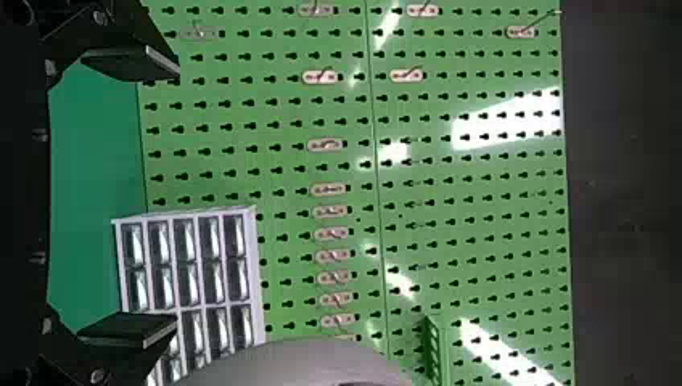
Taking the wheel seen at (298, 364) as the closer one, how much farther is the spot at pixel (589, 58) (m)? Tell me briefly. Just about 0.765 meters.
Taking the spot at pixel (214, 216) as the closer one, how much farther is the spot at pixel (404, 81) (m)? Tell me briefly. Just about 0.198 meters.
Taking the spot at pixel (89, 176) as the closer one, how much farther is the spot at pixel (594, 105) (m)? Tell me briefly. Just about 0.431 meters.
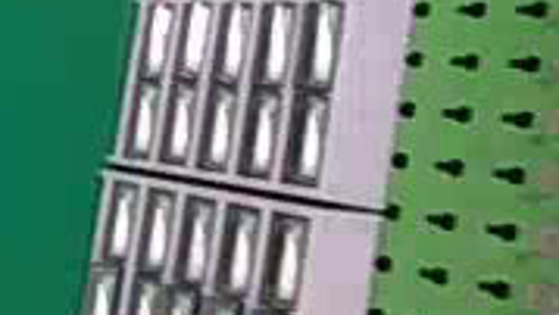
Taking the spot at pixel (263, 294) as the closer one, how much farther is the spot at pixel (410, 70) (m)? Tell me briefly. Just about 0.138 meters.
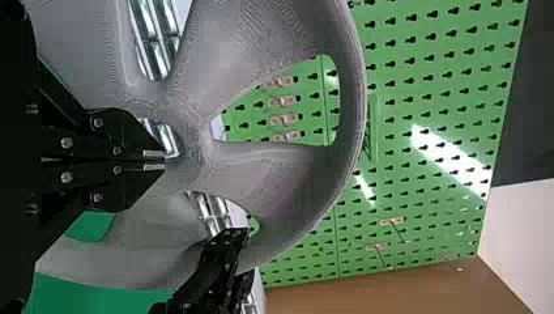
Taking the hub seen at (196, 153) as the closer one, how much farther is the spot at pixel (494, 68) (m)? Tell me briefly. Just about 0.537 meters.
